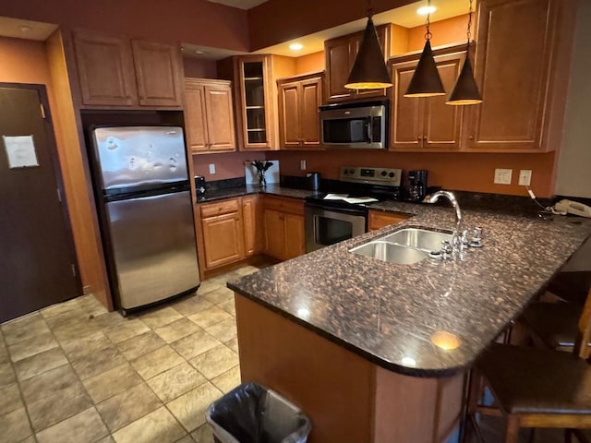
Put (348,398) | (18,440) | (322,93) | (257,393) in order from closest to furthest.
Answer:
1. (348,398)
2. (257,393)
3. (18,440)
4. (322,93)

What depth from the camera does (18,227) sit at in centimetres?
317

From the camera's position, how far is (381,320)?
125 cm

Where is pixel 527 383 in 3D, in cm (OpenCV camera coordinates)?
(87, 60, 133)

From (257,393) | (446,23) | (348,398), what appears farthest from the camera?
(446,23)

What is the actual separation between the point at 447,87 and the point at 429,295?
6.45ft

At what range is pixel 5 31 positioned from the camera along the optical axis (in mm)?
2797

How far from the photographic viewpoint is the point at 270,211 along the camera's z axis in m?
4.17

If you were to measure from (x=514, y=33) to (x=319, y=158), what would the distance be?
88.0 inches

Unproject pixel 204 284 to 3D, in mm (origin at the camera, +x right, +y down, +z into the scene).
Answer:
(-990, 689, 3898)

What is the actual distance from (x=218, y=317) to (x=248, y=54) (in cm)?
284

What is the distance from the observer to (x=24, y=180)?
314cm

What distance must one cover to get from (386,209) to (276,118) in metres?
1.87

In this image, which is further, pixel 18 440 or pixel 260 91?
pixel 260 91

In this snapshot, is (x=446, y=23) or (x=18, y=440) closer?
(x=18, y=440)

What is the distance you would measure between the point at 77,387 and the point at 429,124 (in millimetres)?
3173

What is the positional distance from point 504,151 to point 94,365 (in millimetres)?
3282

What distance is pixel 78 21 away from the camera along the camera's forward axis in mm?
2803

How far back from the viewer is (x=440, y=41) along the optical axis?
302cm

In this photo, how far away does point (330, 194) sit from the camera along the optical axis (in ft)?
12.5

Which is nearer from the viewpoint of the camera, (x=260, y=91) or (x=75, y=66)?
(x=75, y=66)

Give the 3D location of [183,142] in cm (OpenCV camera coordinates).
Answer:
(-105, -74, 336)

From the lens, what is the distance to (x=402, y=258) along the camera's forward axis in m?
2.26
